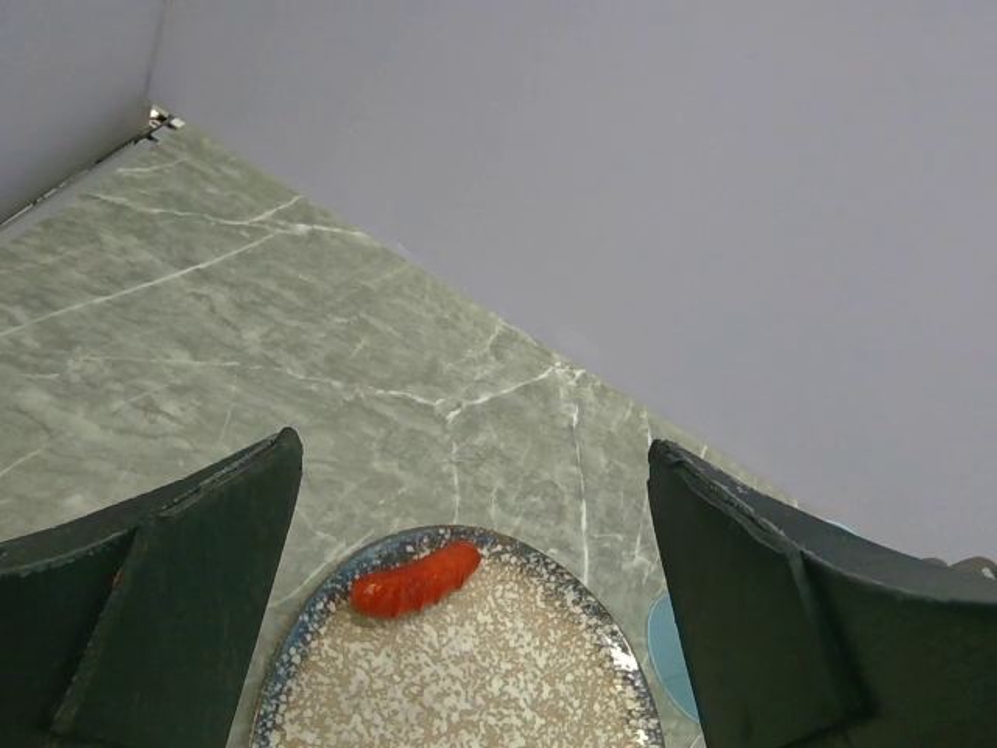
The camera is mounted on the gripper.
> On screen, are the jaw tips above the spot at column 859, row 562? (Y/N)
Y
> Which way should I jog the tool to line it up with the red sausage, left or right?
left
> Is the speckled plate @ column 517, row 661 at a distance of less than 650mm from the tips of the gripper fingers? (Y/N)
Y
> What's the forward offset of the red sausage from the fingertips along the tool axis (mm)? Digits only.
47
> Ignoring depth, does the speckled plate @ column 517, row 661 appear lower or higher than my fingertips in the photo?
lower
